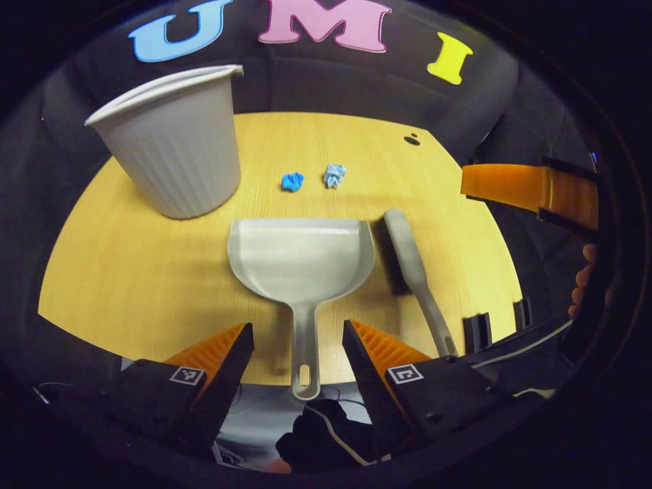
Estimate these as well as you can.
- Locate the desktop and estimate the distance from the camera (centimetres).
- (x=145, y=285), 22 centimeters
